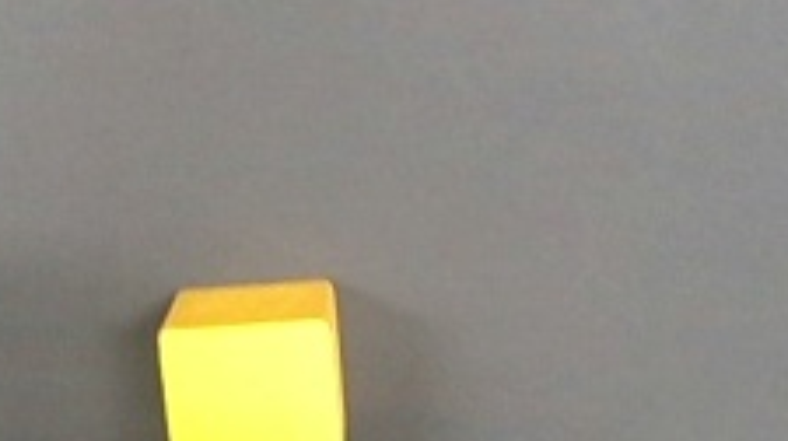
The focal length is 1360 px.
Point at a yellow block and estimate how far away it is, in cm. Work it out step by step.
Location: (250, 355)
Endpoints: (165, 395), (339, 383)
Apparent span = sqrt((339 - 165)^2 + (395 - 383)^2) = 174 px
Physical span: about 5.0 cm
Depth = focal length * physical span / apparent span = 1360 * 5.0 / 174 = 39.1 cm
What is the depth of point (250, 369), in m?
0.387
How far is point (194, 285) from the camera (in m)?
0.436
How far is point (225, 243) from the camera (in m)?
0.433
